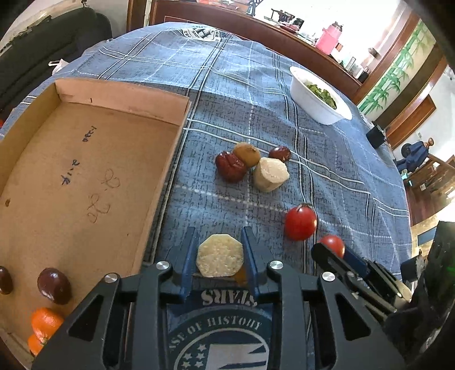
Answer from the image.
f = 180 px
Question: need width of the small brown fruit at pixel (247, 152)
In centimeters, please. Reply in plain English.
Answer: Around 3 cm, I'd say.

Question: Looking at this photo, is the small brown fruit at pixel (247, 152) or the red tomato at pixel (301, 220) farther from where the picture was taken? Reply in plain English.
Answer: The small brown fruit is farther.

